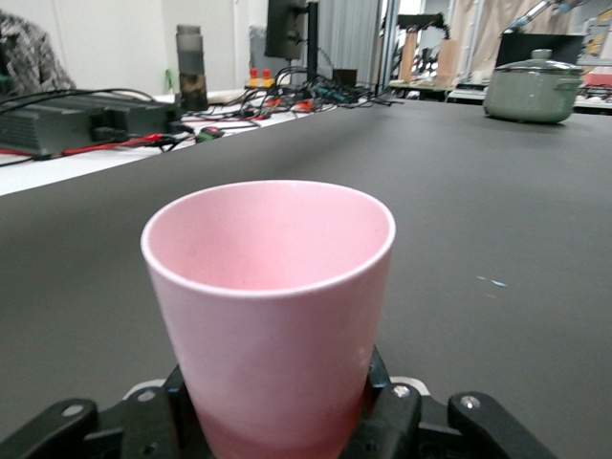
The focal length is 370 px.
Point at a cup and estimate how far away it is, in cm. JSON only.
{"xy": [269, 270], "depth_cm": 15.0}
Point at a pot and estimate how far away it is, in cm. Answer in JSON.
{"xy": [534, 90], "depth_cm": 102.0}
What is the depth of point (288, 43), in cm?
129.0
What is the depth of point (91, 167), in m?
0.471
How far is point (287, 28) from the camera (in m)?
1.254
